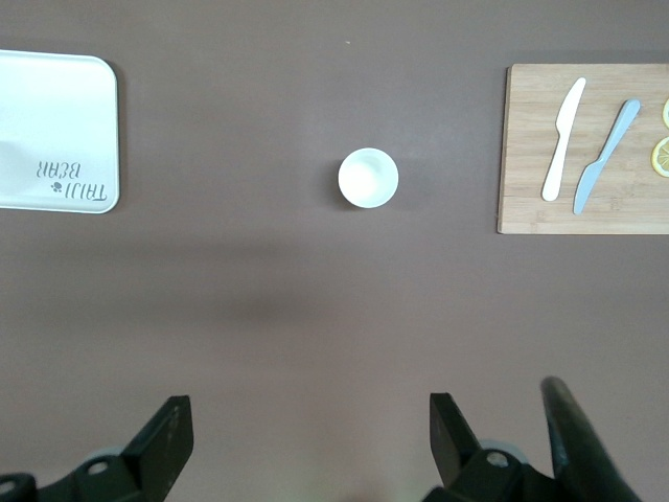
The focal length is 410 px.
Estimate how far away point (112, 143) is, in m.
0.589
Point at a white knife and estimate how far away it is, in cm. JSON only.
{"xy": [570, 105], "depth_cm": 56.5}
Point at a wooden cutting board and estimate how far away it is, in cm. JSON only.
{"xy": [628, 203], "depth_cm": 58.8}
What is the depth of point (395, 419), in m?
0.658
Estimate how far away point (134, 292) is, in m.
0.626
